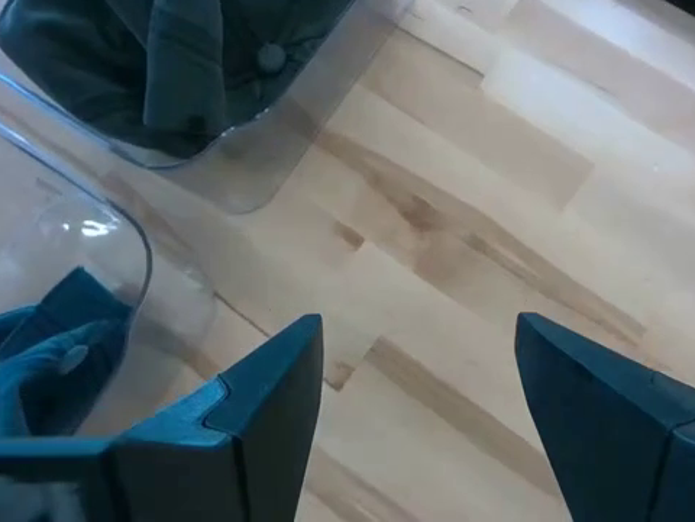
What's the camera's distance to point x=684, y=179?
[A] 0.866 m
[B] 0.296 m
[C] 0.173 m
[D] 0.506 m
[B]
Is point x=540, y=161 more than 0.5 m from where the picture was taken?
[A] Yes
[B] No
[B]
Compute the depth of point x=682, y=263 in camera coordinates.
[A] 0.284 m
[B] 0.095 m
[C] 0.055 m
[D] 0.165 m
[A]
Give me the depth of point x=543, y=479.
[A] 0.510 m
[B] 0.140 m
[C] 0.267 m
[C]
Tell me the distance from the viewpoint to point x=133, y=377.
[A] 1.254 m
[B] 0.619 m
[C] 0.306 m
[C]
